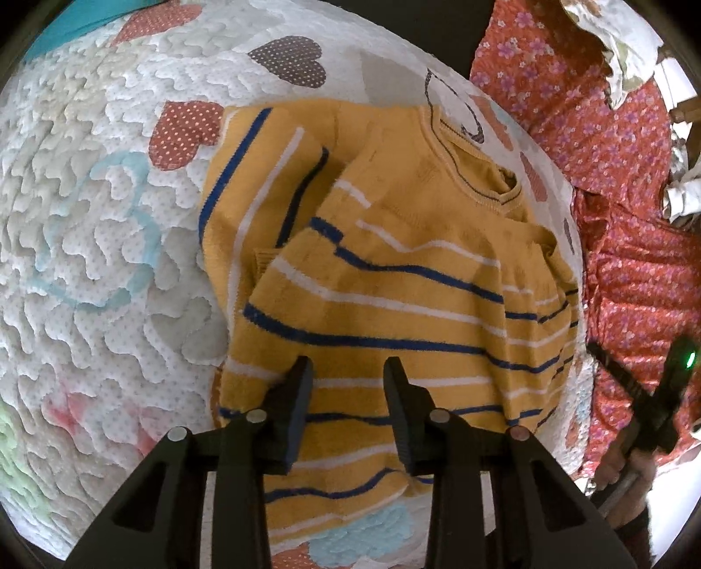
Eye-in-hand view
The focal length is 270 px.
In this image, the depth of point 226,338 is roughly 5 in.
Point 540,402 lies at roughly 8 in from the camera.
The distance between the lens and point 162,116 is 5 in.
Along the camera's viewing axis, point 382,307 is 6 in out.
Point 328,455 is at a depth of 5 in.
The z-distance from the camera to point 145,159 is 4 in.
